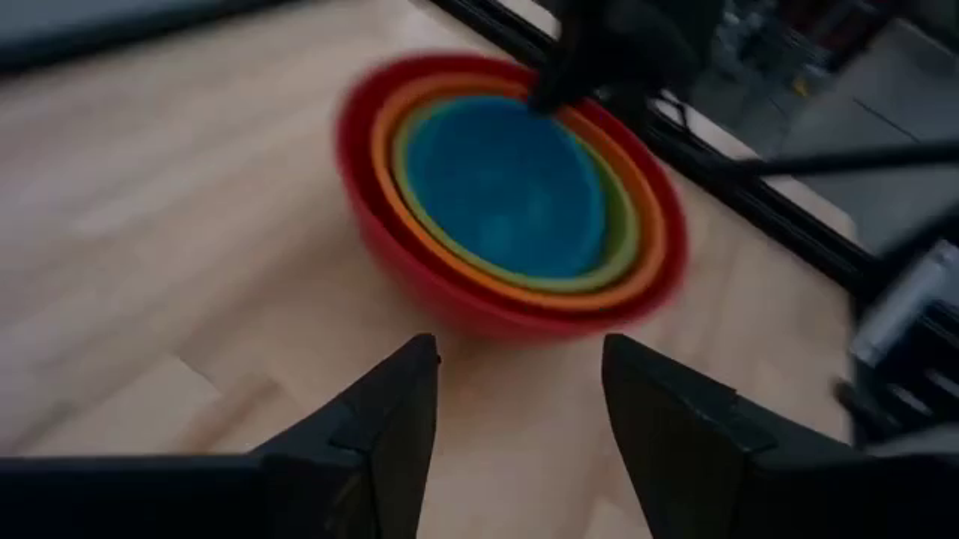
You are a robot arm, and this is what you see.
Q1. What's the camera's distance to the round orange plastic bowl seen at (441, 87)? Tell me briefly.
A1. It's 36.3 cm away.

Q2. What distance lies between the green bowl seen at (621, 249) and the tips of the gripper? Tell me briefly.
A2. Approximately 26.2 cm.

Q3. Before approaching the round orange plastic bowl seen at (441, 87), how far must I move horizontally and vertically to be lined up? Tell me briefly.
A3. Slide 4.3 cm left and 6.3 cm up.

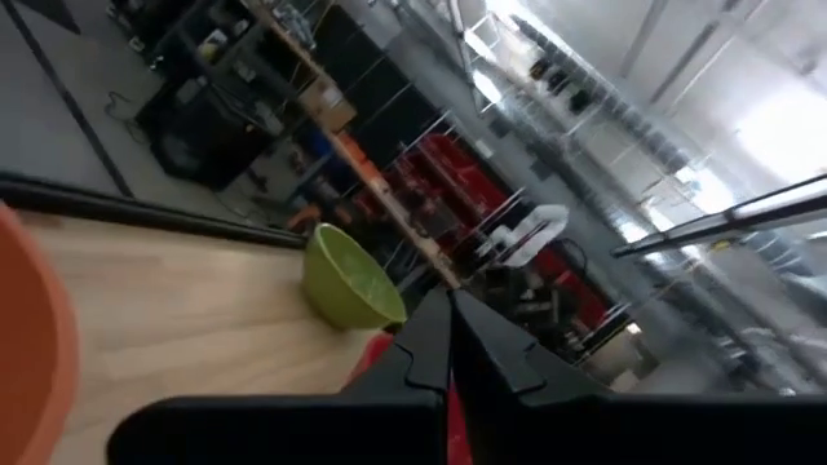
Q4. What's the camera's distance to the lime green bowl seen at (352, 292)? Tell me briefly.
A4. It's 54.6 cm away.

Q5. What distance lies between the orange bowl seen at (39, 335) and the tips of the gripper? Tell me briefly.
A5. Approximately 17.2 cm.

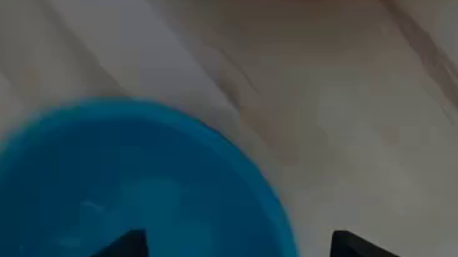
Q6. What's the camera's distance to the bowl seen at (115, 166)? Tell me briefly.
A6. It's 21.7 cm away.

